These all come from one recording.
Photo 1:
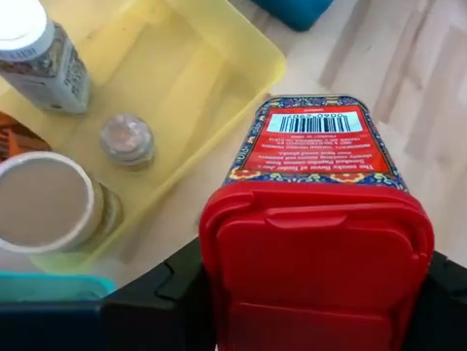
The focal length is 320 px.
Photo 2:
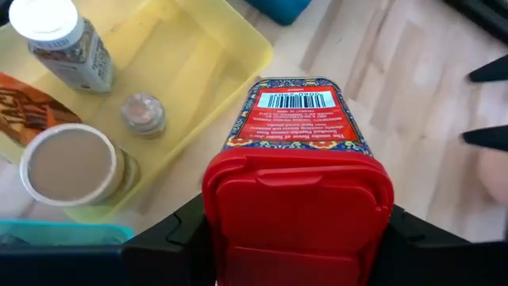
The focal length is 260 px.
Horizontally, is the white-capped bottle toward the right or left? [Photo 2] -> left
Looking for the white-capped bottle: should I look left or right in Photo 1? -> left
